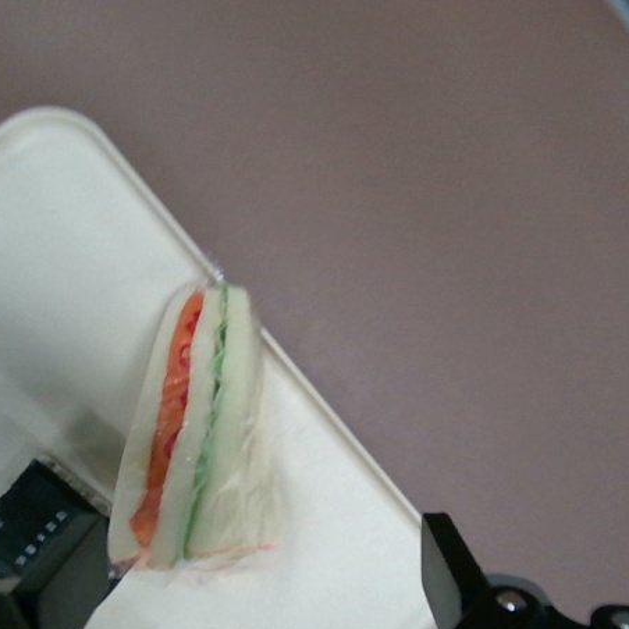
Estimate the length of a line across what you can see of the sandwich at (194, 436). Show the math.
Physical size ≈ 14.7 cm
Edges: (194, 285), (194, 561)
Size in pixels = 561 - 285 = 276 px
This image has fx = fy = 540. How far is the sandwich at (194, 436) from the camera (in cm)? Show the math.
Depth = focal length · physical size / size in pixels = 540 · 14.7 / 276 = 28.8 cm
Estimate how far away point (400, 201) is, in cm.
33.6
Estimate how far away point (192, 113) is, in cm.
31.7
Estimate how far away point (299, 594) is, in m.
0.309
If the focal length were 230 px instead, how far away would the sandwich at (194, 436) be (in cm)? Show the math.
Depth = focal length · physical size / size in pixels = 230 · 14.7 / 276 = 12.2 cm
